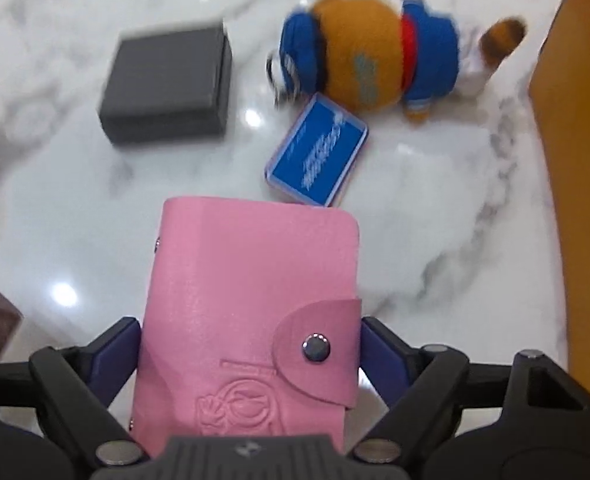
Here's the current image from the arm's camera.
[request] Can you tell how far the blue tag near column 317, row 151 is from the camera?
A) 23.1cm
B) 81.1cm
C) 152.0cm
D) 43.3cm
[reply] A) 23.1cm
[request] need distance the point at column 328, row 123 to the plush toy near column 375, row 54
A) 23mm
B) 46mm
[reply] B) 46mm
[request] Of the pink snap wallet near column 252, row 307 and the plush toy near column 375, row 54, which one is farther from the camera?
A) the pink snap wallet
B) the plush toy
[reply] B) the plush toy
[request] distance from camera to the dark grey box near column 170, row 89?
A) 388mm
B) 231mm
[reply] B) 231mm
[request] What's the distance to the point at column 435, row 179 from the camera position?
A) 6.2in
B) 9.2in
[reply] B) 9.2in
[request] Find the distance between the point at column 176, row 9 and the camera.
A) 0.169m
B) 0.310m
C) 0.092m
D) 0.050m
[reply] B) 0.310m
